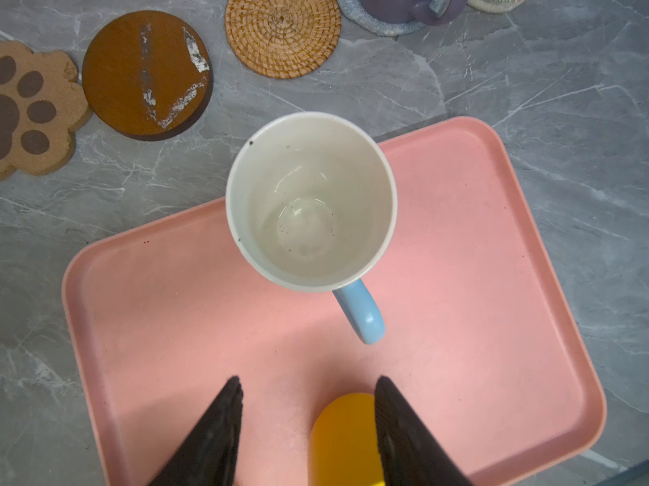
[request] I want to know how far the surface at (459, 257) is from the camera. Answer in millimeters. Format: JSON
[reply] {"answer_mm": 243}
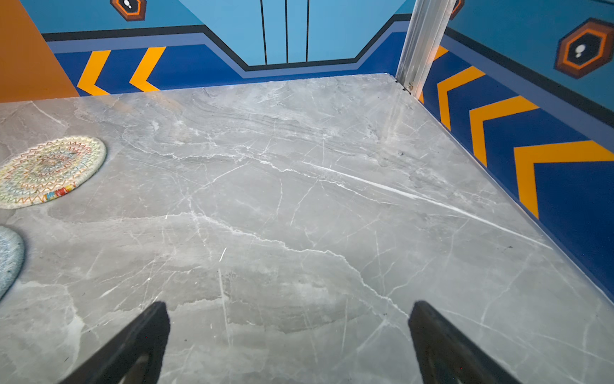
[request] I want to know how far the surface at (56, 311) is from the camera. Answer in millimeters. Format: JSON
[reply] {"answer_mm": 165}
